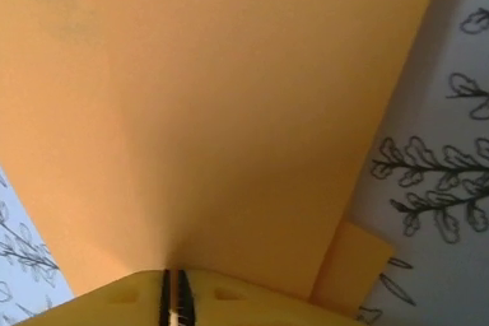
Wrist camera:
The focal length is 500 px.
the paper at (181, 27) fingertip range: 2 in
